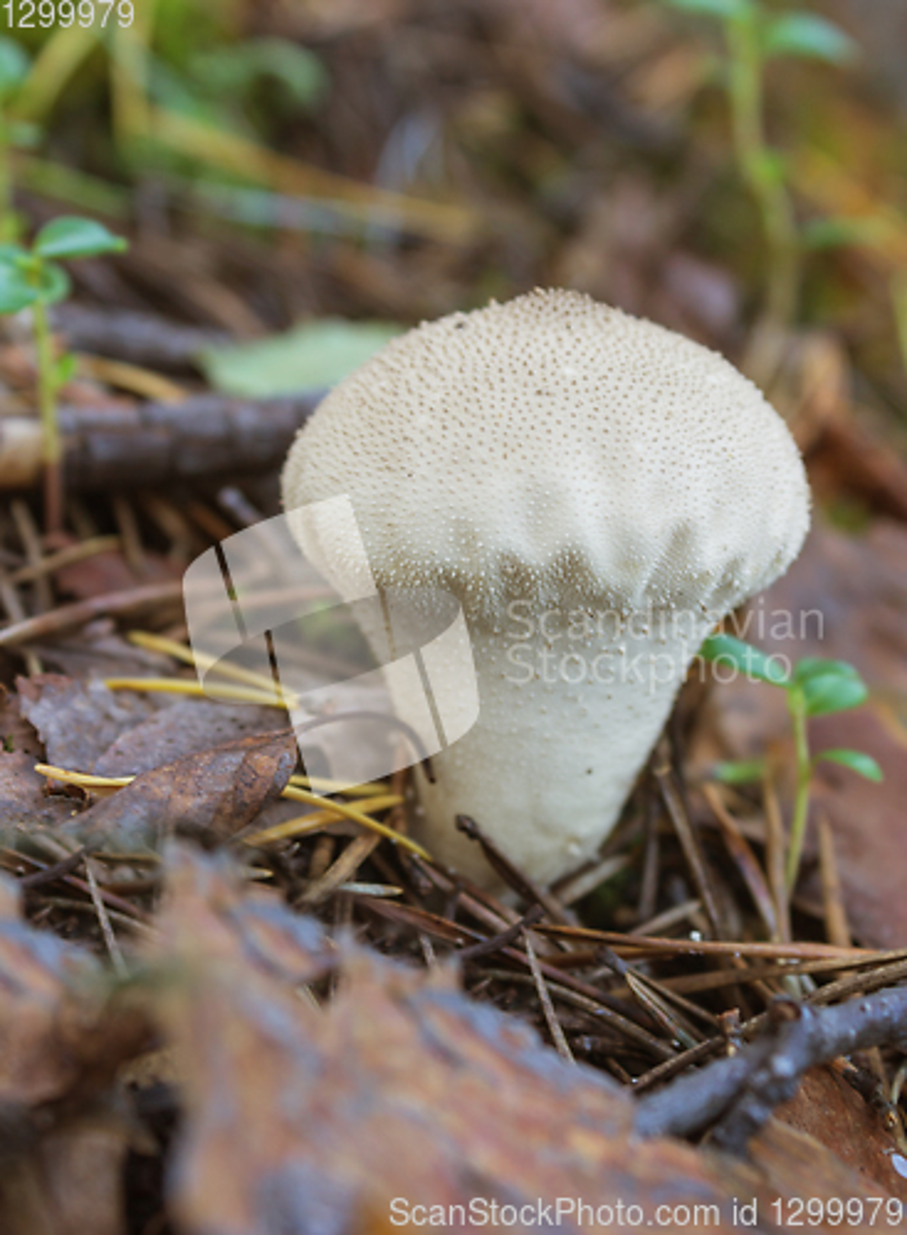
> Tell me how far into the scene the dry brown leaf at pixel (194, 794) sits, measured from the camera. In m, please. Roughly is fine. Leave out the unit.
0.12
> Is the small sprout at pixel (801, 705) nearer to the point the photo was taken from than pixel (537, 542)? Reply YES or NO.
NO.
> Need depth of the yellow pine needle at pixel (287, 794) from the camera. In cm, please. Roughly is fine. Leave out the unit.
13
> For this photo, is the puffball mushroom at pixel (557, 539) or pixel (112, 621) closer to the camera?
puffball mushroom at pixel (557, 539)
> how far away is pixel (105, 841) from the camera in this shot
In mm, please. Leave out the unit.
113
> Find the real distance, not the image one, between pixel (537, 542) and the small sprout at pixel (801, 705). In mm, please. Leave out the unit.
43
